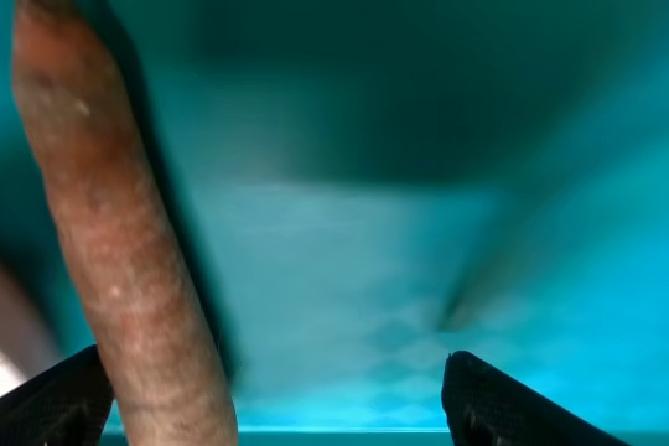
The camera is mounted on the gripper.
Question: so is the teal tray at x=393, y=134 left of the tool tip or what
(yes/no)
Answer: no

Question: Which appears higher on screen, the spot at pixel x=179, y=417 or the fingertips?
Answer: the fingertips

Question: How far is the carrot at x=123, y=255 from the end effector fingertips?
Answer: approx. 4.5 cm

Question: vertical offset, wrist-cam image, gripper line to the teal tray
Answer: up: 5.5 cm

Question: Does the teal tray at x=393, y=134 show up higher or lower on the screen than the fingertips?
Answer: higher

